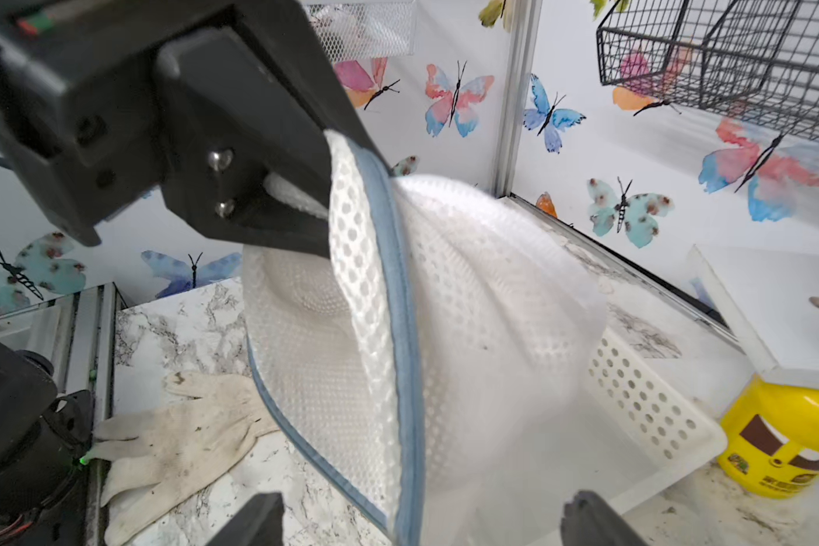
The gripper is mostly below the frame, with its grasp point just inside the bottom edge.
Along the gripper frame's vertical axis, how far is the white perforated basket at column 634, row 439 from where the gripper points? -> It's 8.5 in down.
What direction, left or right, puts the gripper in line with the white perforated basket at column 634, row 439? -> Right, that's it.
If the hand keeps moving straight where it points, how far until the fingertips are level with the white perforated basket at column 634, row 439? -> About 9.4 in, forward only.
